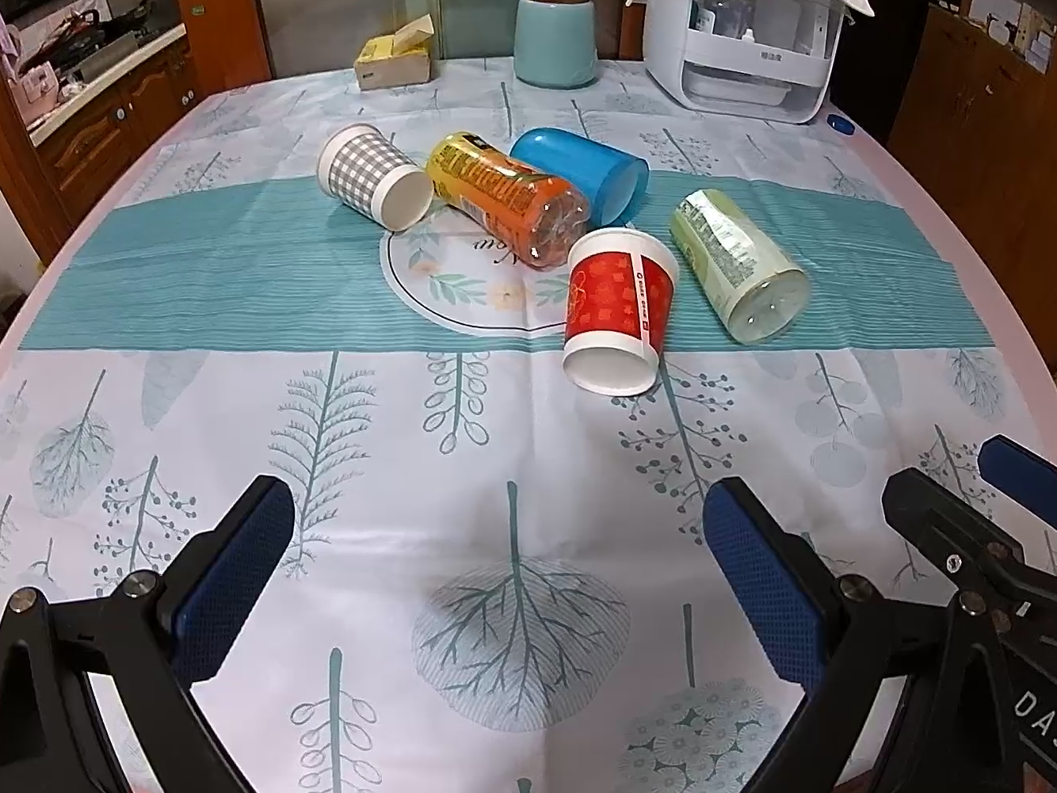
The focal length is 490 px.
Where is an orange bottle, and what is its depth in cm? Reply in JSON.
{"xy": [505, 203], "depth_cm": 32.1}
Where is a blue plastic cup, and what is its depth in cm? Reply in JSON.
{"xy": [584, 175], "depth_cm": 34.3}
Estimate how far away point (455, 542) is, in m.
0.225
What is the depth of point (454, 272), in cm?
34.8
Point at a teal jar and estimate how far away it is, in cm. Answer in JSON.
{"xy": [556, 40], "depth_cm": 52.6}
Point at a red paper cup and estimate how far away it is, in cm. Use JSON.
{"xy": [620, 310], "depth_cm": 24.7}
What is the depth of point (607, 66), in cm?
64.7
